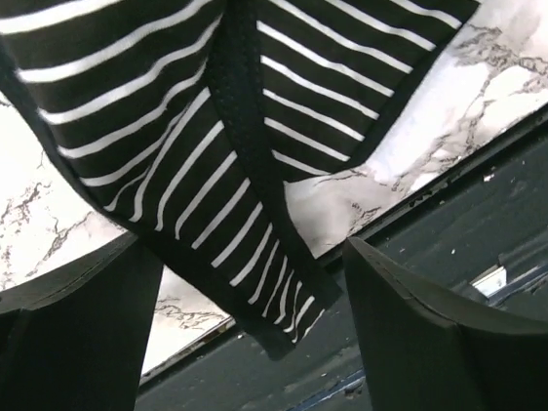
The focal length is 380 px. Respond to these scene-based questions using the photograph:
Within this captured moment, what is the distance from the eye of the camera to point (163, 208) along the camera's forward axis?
12.0cm

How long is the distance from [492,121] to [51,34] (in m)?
0.155

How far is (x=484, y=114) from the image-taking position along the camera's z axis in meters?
0.153

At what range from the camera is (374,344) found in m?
0.108

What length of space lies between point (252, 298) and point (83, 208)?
0.081 m

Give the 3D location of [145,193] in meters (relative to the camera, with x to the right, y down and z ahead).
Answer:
(-0.039, -0.004, 0.114)

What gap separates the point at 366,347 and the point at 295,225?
6.4cm

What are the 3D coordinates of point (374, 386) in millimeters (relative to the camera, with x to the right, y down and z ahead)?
(29, 51, 109)

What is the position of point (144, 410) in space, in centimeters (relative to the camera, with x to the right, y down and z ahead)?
(-7.1, 11.2, 20.8)

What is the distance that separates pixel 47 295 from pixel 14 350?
2.4cm

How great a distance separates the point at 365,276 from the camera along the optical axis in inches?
4.60

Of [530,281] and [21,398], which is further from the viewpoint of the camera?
[530,281]

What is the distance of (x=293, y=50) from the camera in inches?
4.89

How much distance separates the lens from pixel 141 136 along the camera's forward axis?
9.7 centimetres

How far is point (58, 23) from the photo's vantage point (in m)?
0.070

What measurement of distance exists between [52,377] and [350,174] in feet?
0.405

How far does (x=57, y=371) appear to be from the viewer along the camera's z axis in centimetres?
7.7

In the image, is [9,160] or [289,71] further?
[9,160]

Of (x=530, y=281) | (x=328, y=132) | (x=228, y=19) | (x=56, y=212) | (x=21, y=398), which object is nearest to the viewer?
(x=21, y=398)

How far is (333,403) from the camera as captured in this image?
8.31 inches

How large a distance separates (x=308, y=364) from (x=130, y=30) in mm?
178

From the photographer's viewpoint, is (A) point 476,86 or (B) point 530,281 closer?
(A) point 476,86

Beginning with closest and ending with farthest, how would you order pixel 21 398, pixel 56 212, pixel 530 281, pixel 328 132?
pixel 21 398 → pixel 328 132 → pixel 56 212 → pixel 530 281
